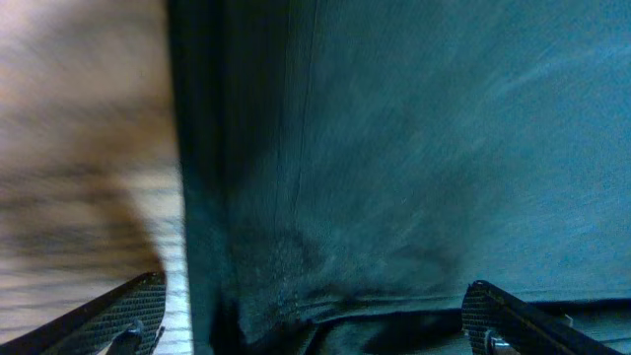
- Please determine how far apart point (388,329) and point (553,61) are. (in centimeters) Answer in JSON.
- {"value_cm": 11.0}
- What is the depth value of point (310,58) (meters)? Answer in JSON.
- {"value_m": 0.084}
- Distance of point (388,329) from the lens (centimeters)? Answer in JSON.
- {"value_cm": 12.8}
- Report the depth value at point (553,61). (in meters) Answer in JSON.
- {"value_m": 0.096}
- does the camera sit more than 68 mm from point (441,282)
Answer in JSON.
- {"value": true}
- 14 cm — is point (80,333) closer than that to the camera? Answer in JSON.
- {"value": true}
